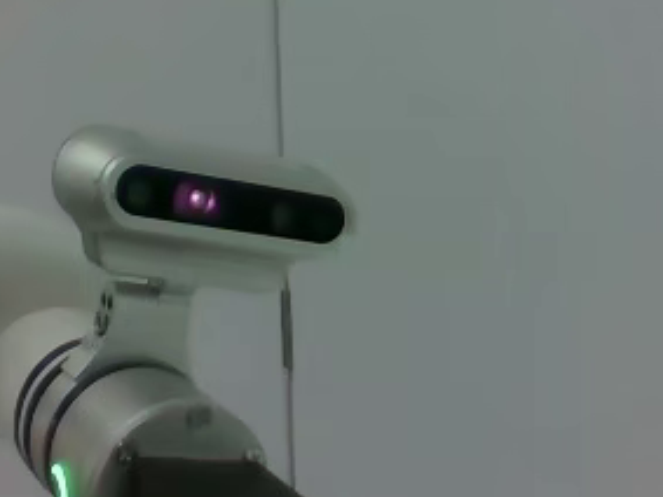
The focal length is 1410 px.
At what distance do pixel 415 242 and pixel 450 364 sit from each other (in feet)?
0.230

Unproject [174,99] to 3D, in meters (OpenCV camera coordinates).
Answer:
(-0.082, -0.078, 0.738)

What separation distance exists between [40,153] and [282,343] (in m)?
0.162

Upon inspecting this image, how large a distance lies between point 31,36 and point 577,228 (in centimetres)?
31.2

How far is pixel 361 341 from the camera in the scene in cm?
76.5

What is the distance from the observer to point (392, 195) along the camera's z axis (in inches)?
29.84

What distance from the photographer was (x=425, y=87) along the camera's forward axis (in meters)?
0.763

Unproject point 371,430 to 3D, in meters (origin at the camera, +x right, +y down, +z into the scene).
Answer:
(0.022, 0.099, 0.775)

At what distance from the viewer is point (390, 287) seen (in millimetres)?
763

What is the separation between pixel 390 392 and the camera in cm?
77.3

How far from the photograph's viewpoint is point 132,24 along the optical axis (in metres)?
0.736

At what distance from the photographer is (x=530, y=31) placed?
768 millimetres

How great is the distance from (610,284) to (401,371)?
0.128 metres

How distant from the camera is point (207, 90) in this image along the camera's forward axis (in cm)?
74.0

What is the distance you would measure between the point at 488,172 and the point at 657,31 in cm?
12.2

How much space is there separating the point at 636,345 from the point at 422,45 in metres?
0.208

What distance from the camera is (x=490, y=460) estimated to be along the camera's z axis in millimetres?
786

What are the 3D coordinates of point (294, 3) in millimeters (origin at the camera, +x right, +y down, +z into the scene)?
(-20, -129, 743)
